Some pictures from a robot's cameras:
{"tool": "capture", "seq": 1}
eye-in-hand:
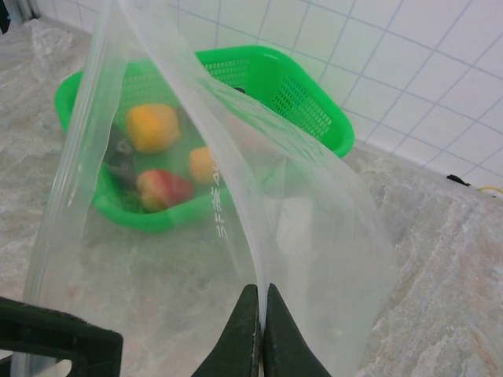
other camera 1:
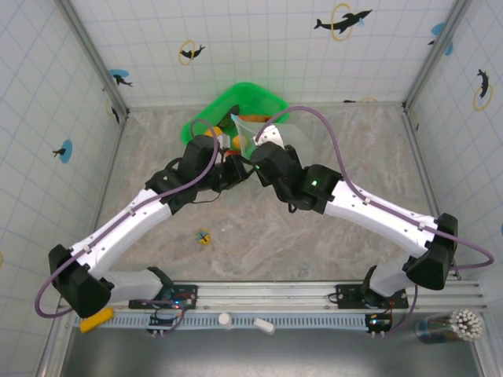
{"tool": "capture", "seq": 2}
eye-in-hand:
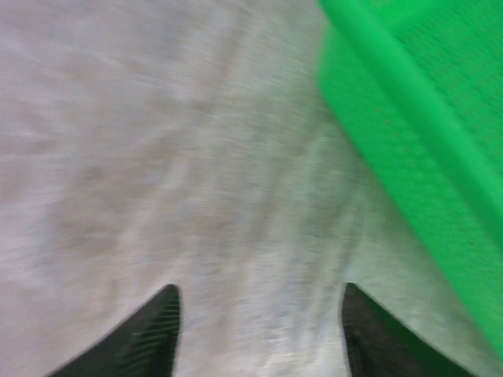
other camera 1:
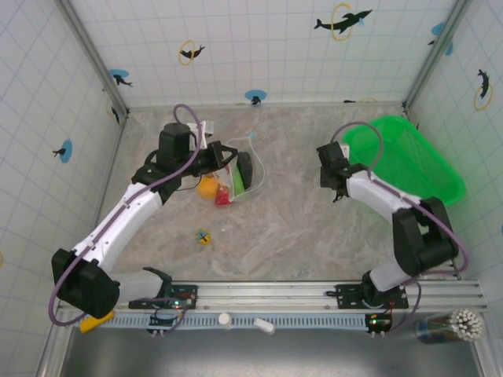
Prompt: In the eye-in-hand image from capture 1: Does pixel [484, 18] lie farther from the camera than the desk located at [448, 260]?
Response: nope

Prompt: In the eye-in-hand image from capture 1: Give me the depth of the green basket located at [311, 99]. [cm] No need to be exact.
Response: 51 centimetres.

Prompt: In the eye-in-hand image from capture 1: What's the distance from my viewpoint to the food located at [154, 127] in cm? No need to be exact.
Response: The food located at [154, 127] sits about 45 centimetres away.

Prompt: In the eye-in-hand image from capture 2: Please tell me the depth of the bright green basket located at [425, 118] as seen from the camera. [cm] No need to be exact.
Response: I'd say 10 centimetres.

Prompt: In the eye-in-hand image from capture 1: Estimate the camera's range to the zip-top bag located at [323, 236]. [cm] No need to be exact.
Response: The camera is 45 centimetres from the zip-top bag located at [323, 236].

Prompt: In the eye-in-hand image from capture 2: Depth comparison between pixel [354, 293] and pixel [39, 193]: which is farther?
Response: Pixel [39, 193] is farther.

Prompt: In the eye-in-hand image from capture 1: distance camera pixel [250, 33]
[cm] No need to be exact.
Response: Somewhere near 54 centimetres.

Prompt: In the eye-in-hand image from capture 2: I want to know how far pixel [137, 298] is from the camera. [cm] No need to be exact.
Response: The depth is 16 centimetres.

